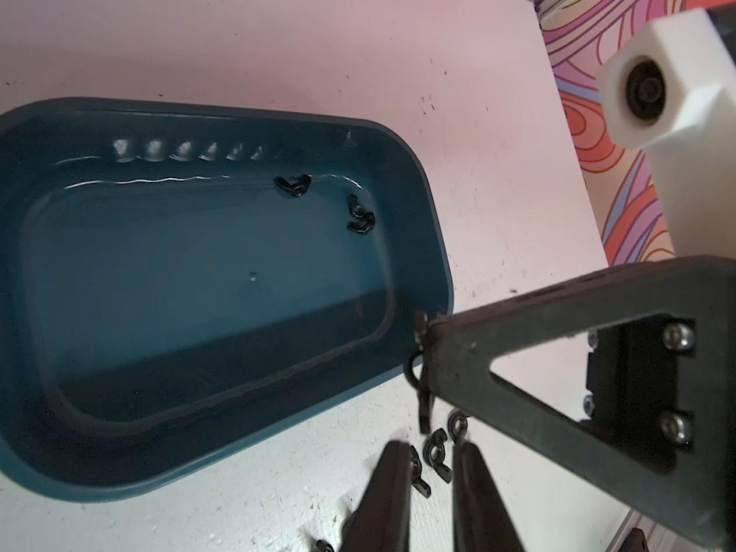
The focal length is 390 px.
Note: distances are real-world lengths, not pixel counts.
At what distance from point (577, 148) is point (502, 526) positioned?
2.330ft

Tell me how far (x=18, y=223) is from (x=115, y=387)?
90mm

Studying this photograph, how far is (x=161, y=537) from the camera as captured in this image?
24.0 cm

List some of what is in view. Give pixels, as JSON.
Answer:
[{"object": "black wing nut", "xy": [418, 378]}]

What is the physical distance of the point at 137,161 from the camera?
0.790ft

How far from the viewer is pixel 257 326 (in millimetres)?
279

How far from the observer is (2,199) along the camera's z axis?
205 millimetres

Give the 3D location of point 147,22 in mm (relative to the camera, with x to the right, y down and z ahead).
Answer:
(-143, -158, 273)

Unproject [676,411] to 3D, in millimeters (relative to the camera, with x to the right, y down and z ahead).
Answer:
(80, 33, 92)

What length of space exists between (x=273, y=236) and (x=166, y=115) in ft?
0.34

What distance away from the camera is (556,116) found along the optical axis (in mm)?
550

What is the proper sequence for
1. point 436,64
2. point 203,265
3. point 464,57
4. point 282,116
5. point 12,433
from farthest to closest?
1. point 464,57
2. point 436,64
3. point 203,265
4. point 282,116
5. point 12,433

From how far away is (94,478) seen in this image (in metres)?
0.18

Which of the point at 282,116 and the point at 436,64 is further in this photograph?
the point at 436,64

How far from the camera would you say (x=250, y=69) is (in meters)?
0.30

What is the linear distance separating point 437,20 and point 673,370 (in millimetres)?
461

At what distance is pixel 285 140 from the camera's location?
261 millimetres

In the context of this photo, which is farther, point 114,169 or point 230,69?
point 230,69
